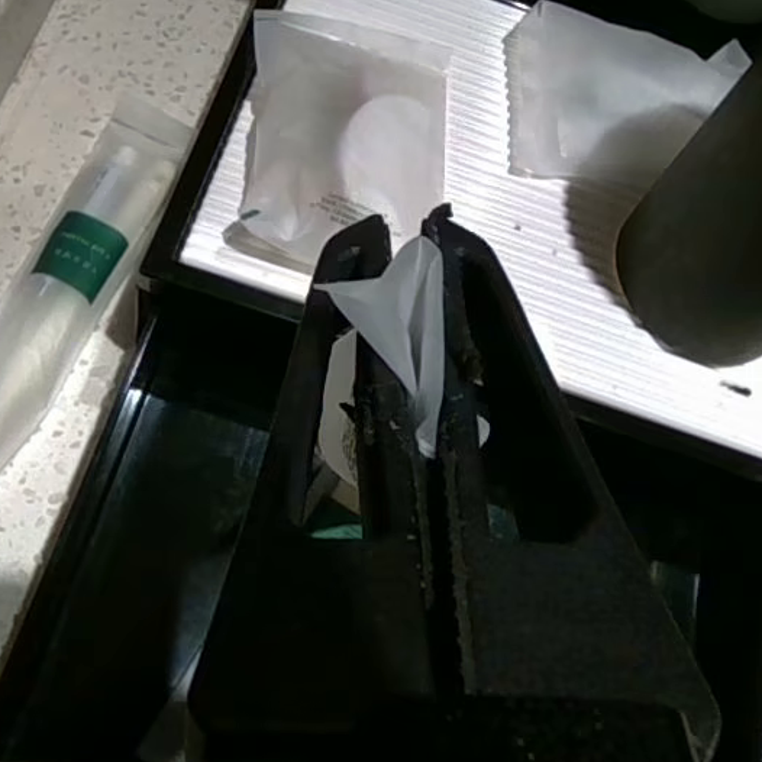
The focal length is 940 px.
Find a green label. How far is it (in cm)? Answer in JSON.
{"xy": [84, 249], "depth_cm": 32.3}
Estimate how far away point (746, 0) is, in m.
0.36
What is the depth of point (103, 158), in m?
0.35
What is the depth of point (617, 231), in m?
0.31
